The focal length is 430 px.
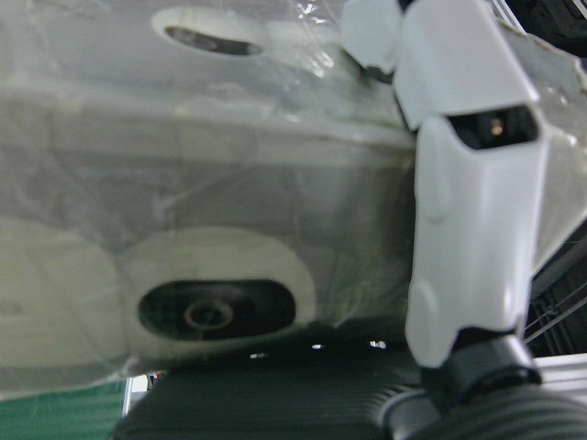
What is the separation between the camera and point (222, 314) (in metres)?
0.117

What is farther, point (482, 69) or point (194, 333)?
point (194, 333)

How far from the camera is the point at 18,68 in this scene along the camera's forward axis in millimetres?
87

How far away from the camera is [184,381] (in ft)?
0.385

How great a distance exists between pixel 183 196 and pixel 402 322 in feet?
0.240

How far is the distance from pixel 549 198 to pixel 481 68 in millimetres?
56

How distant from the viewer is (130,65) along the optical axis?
9.8 centimetres

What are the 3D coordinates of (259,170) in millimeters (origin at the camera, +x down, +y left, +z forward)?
(-12, 8, 96)

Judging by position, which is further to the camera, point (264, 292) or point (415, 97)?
point (264, 292)

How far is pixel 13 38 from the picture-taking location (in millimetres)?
97

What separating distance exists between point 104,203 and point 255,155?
3.6cm

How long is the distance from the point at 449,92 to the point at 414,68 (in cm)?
1.1

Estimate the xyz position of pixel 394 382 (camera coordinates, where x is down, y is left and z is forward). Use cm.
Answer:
(4.2, -2.6, 11.2)

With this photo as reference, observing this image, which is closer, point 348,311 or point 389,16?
point 389,16

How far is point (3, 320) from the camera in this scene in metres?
0.104

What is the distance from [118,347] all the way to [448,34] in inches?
4.53

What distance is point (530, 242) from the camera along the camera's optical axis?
8.7 centimetres

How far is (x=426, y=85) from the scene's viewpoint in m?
0.087

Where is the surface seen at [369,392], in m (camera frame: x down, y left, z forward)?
(0.044, -0.019, 0.109)

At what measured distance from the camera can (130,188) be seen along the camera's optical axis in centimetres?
9.5
